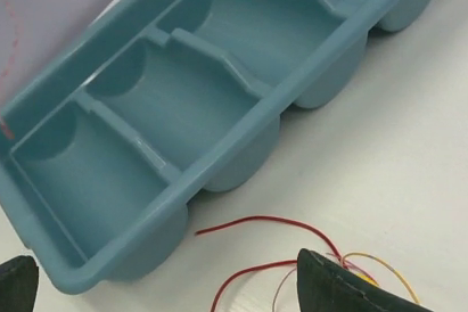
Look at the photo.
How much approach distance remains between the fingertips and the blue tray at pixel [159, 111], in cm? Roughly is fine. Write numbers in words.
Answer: Thirty-six centimetres
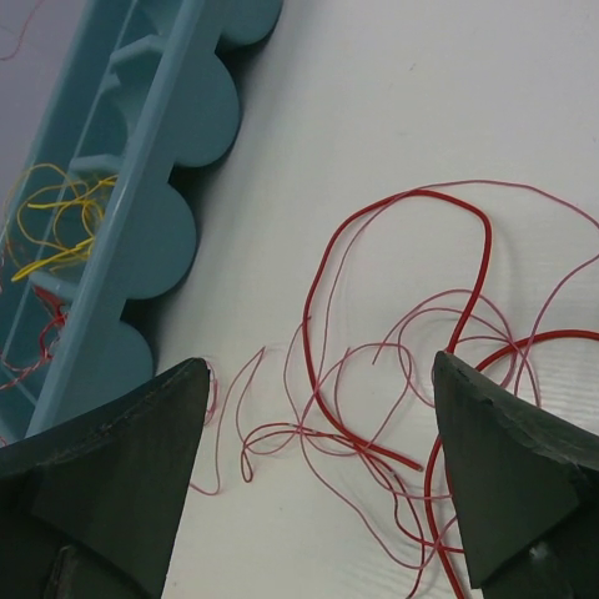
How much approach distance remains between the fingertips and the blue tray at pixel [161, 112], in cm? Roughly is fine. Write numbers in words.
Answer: Twenty-six centimetres
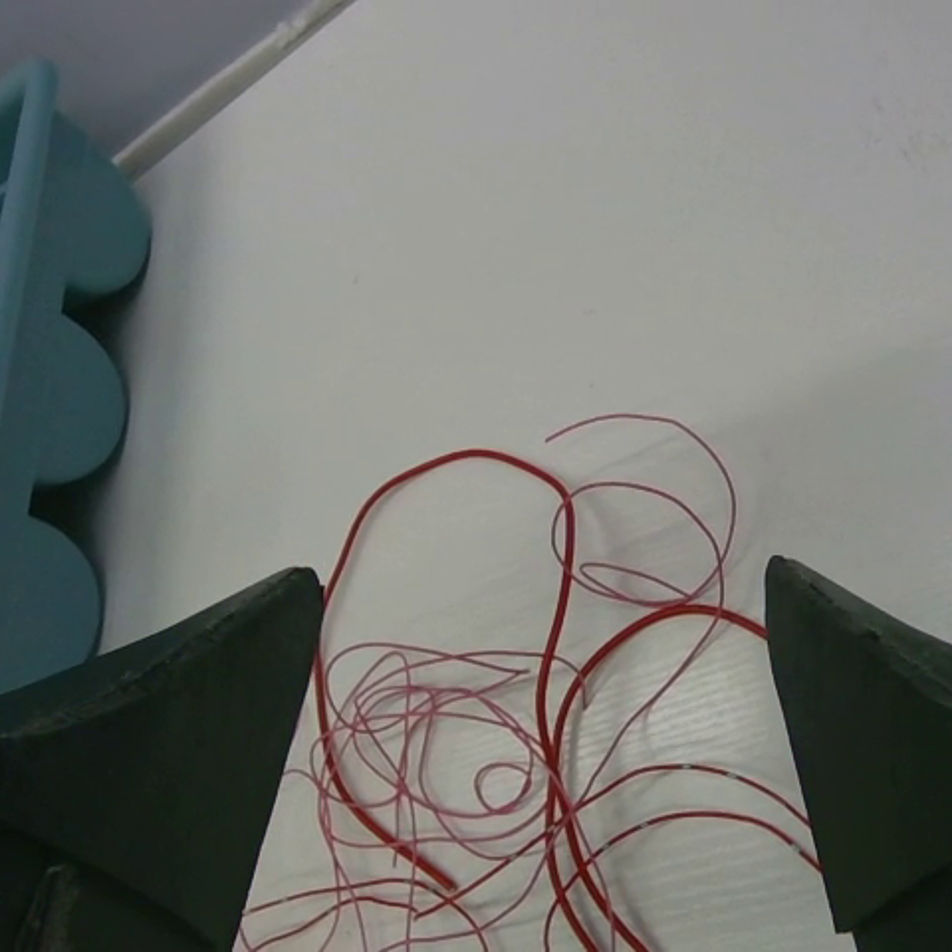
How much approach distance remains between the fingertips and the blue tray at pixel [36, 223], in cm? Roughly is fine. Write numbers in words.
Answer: Twenty-nine centimetres
